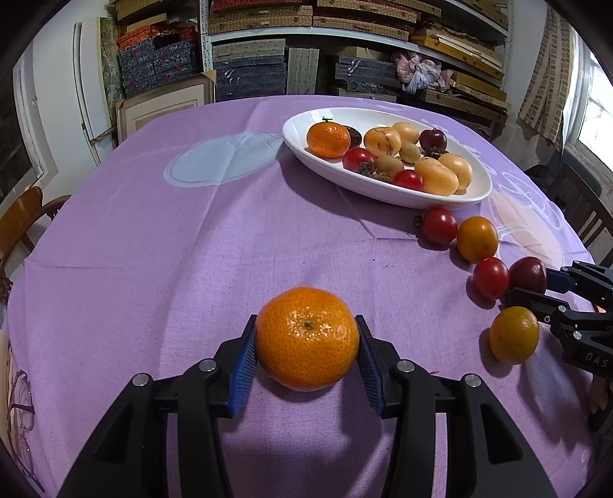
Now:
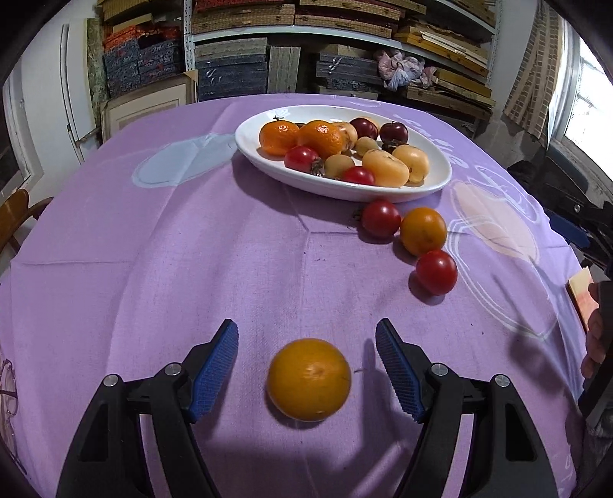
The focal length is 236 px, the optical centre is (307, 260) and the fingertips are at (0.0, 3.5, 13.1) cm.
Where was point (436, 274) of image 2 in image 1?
[492, 280]
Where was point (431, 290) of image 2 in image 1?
[486, 295]
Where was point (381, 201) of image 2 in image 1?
[440, 209]
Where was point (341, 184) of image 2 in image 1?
[405, 191]
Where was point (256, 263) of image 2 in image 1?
[325, 267]
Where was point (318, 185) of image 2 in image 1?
[382, 191]
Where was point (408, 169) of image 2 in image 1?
[457, 177]
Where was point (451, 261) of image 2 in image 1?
[504, 267]
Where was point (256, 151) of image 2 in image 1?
[306, 151]
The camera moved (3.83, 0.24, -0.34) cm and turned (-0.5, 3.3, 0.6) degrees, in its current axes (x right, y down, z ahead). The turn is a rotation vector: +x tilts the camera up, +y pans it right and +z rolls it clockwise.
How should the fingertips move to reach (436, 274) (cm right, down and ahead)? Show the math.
Match in image 1: (492, 280)
Lens distortion: too large to triangulate
Depth ≈ 13.5 cm
Right of the camera ≈ 8.2 cm
Down from the camera ≈ 0.9 cm
Offset = (right, down, depth) - fingertips = (8.2, 0.9, 13.5) - (0.0, 3.5, 13.1) = (8.2, -2.6, 0.4) cm
Would closing now pinch that exact spot? no
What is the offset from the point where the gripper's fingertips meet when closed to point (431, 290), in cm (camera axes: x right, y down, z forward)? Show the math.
Match in image 1: (486, 295)
Lens distortion: too large to triangulate
Depth ≈ 14.2 cm
Right of the camera ≈ 8.3 cm
Down from the camera ≈ 2.0 cm
Offset = (right, down, depth) - fingertips = (8.3, 2.0, 14.2) - (0.0, 3.5, 13.1) = (8.3, -1.5, 1.1) cm
Would closing now pinch that exact spot? no
